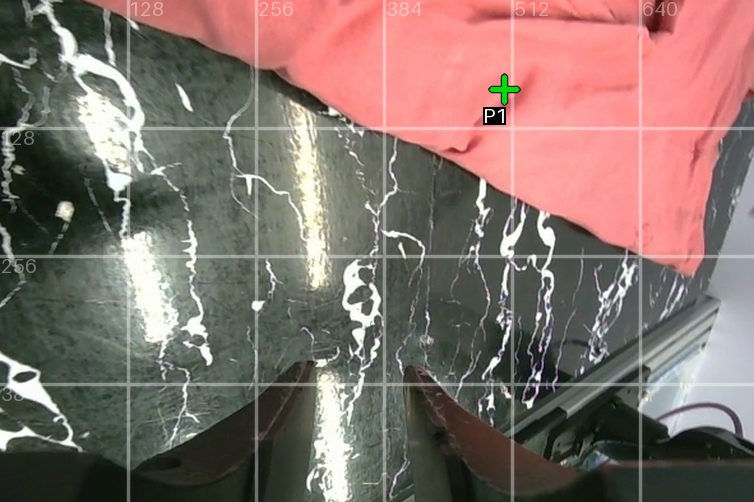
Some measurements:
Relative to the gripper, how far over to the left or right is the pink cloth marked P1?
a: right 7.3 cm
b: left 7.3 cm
a
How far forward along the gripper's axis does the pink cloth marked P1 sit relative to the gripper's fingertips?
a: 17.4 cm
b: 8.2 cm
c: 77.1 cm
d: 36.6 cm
a
